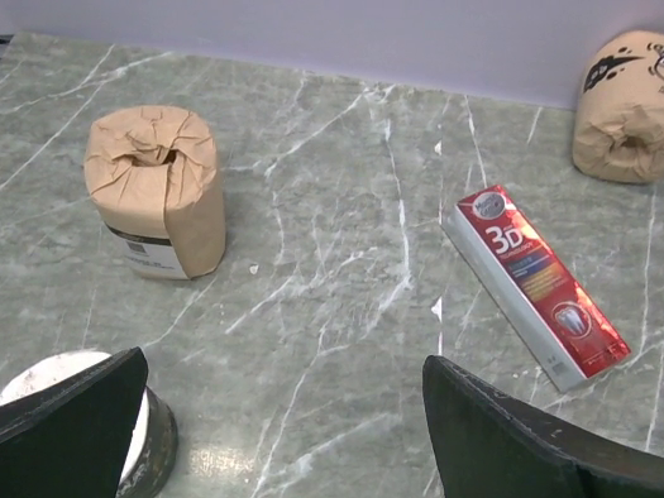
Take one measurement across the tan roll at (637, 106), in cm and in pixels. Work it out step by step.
True span ≈ 14.6 cm
Edge pixels: (628, 181), (647, 32)
Apparent span = √((647 − 628)² + (181 − 32)²) = 150 px
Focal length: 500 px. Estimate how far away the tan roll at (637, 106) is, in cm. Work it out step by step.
Distance = focal length × true span / apparent span = 500 × 14.6 / 150 = 48.7 cm
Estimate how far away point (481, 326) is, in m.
0.461
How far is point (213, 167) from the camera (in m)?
0.374
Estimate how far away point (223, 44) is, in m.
0.569
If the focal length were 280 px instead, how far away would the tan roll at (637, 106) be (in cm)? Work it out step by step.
Distance = focal length × true span / apparent span = 280 × 14.6 / 150 = 27.3 cm
